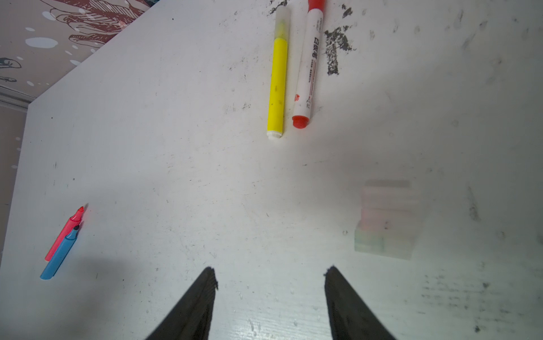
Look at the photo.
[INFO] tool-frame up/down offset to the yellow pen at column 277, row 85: 70mm up
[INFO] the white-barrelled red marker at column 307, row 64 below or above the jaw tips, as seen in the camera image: above
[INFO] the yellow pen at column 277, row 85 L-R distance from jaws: 9mm right
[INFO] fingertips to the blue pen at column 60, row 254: 440mm
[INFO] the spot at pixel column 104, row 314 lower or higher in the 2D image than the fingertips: lower
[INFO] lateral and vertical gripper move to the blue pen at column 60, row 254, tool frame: 360mm left, then 186mm down
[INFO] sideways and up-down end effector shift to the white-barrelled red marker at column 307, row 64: 36mm right, then 87mm up
